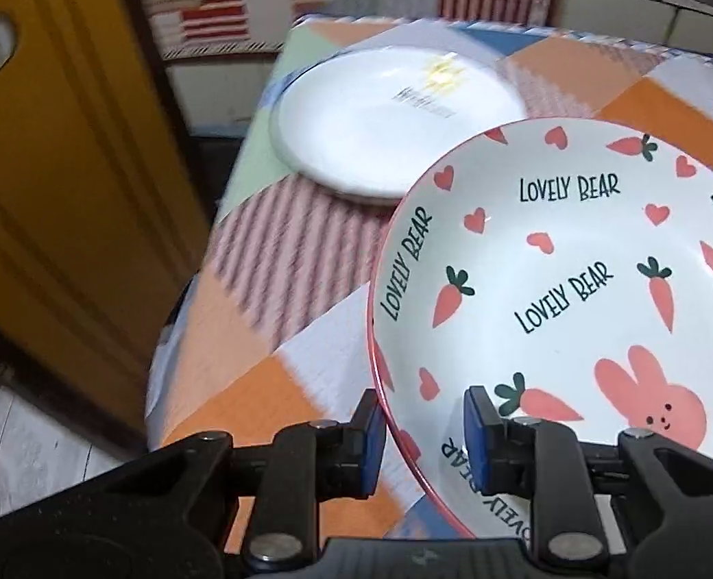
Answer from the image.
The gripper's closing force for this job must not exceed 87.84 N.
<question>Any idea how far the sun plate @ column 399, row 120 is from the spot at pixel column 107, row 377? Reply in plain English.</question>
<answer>Somewhere around 395mm.</answer>
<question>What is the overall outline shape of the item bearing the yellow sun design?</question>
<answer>Round</answer>
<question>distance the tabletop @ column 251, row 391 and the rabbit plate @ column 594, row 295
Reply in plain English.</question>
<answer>They're about 195mm apart.</answer>
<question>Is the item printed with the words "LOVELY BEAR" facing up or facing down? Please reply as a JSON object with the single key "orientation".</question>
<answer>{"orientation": "facing up"}</answer>
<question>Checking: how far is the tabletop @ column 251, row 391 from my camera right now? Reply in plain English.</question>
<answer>292mm, roughly.</answer>
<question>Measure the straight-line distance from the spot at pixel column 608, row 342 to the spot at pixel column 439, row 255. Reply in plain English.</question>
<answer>Around 76mm, point to point.</answer>
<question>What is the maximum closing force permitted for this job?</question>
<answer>87.84 N</answer>
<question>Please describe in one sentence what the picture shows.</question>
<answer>A black gripper is positioned at the edge of a white plate decorated with a rabbit, carrots and hearts, with a second white plate behind it on a colourful patchwork-patterned cloth.</answer>
